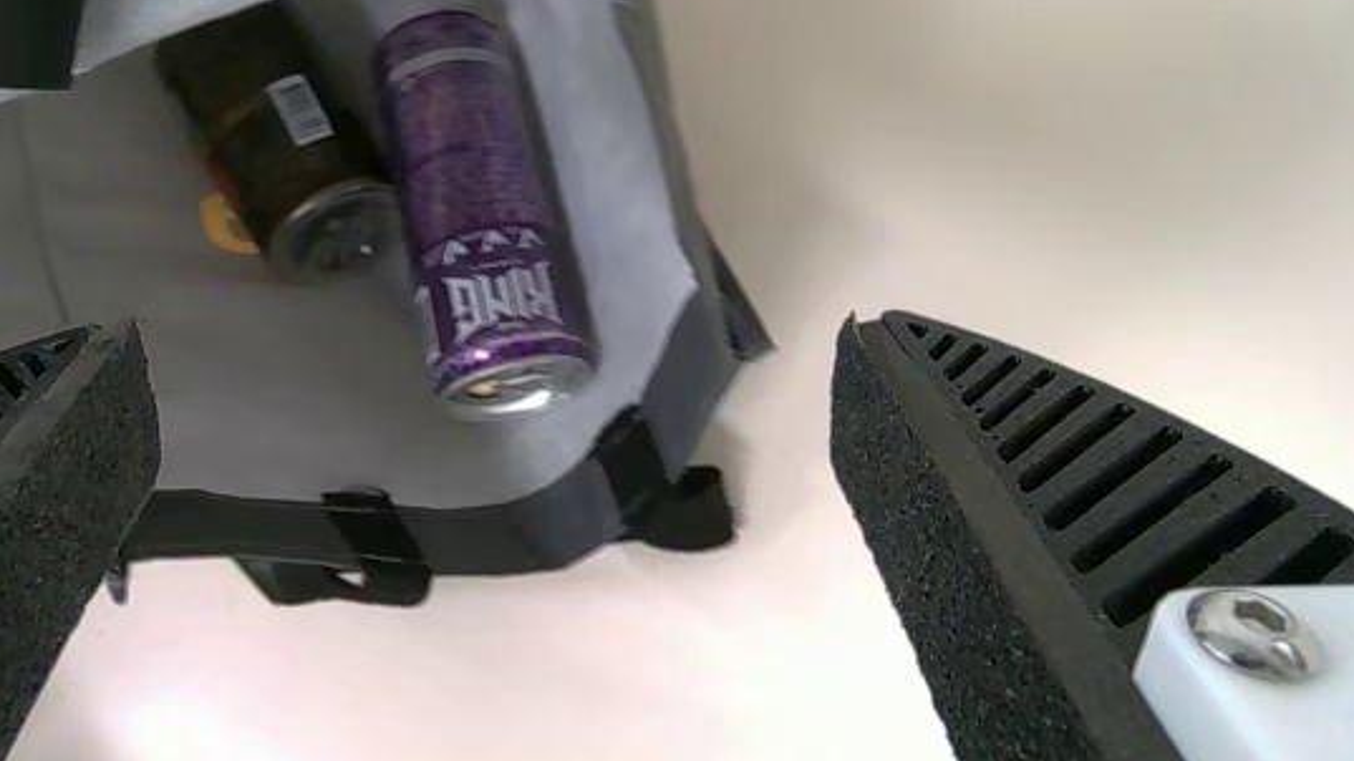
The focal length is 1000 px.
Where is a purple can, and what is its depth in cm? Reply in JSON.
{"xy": [487, 243], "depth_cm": 36.9}
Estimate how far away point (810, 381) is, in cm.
36.9
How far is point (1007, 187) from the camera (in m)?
0.372
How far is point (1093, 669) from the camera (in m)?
0.064
